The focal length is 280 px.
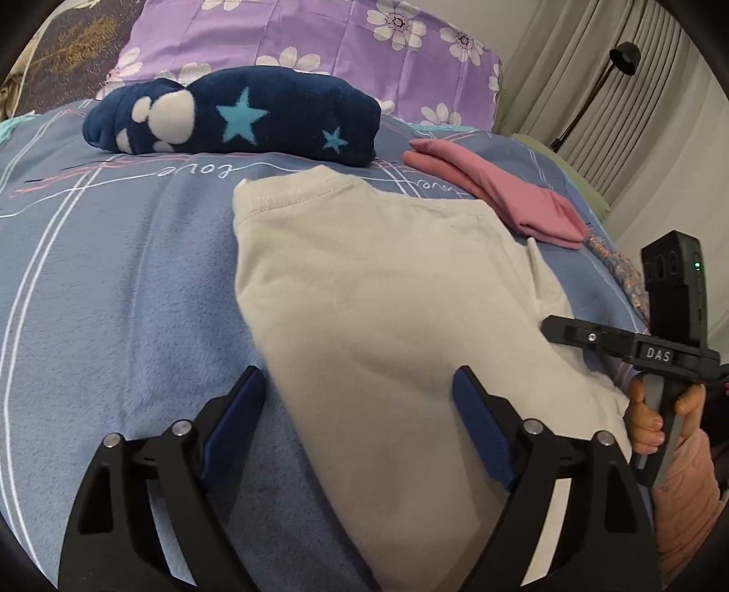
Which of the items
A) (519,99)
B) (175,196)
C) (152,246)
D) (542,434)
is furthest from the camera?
(519,99)

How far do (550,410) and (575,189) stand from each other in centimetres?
86.6

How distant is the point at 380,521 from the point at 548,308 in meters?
0.176

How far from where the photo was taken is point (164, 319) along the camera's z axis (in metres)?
0.102

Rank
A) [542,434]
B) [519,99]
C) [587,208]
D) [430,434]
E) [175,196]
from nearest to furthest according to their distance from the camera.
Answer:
1. [542,434]
2. [430,434]
3. [175,196]
4. [587,208]
5. [519,99]

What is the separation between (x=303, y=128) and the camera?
21.5 cm

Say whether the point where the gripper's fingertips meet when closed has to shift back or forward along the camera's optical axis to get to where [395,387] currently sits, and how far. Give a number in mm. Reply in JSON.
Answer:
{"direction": "back", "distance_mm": 31}

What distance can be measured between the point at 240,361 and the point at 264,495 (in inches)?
2.15

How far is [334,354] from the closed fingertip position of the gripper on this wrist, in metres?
0.033

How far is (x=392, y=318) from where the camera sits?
12.3 cm

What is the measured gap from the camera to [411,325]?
0.124 metres

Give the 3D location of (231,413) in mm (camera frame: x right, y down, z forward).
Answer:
(-40, 36, 74)

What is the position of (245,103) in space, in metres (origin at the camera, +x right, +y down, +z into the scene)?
(-0.104, -0.174, 0.192)

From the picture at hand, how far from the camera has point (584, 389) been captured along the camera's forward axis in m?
0.129

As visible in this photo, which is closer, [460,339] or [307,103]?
[460,339]

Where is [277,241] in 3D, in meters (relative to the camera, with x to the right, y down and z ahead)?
(-0.040, -0.026, 0.129)

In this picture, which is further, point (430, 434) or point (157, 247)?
point (157, 247)

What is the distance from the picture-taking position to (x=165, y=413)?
0.262ft

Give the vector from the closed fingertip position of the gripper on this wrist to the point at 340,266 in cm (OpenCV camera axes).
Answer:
(-1.0, -4.9, 0.3)

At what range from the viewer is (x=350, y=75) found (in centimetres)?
68.4

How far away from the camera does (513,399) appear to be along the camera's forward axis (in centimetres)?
11.2

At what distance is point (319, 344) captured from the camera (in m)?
0.103

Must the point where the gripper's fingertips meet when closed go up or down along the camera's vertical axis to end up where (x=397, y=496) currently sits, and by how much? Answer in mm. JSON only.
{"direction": "down", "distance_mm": 28}

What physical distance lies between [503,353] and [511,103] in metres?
1.569

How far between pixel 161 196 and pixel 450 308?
197 mm

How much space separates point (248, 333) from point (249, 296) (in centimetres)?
1.8

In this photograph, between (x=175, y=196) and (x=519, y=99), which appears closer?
(x=175, y=196)
